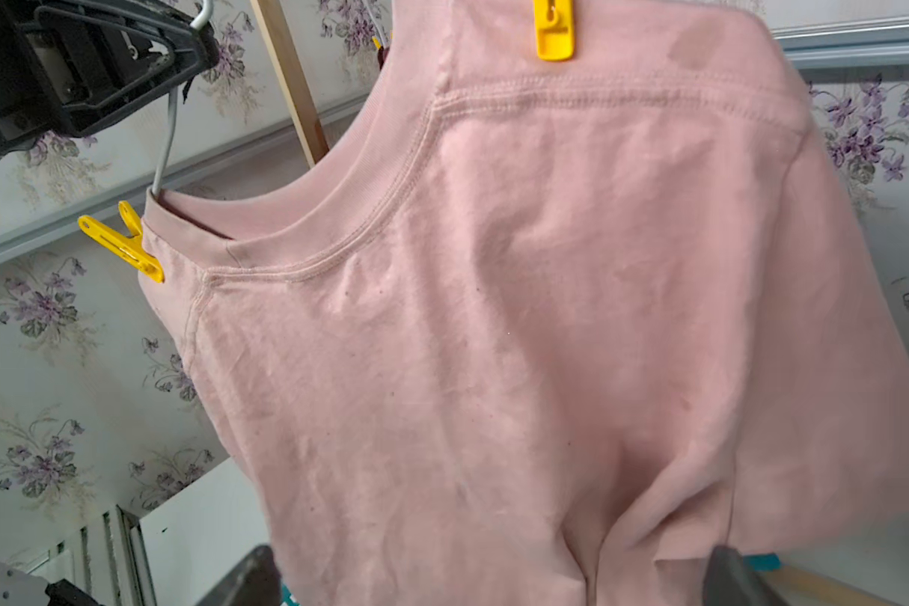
> If the camera were rotated 180 degrees about its viewing axis, would the yellow clothespin at pixel 123,245 appear to the right of the gripper?
Yes.
> Dragging the yellow clothespin at pixel 123,245 to the right in the image: toward the centre or away from the centre?
Toward the centre.
